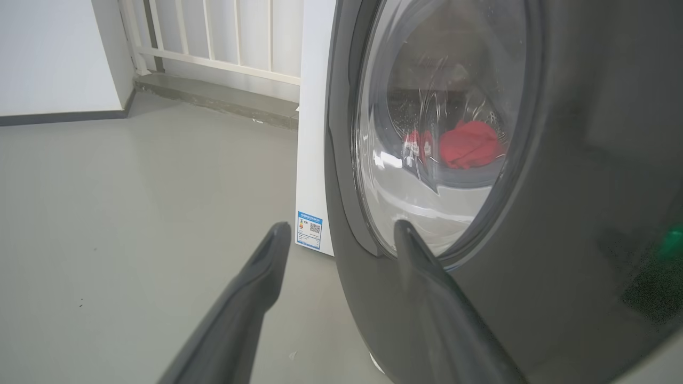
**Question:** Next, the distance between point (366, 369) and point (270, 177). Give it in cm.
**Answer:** around 74.0 cm

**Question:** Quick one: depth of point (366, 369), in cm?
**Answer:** around 51.9 cm

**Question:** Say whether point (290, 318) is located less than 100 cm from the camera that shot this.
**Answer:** yes

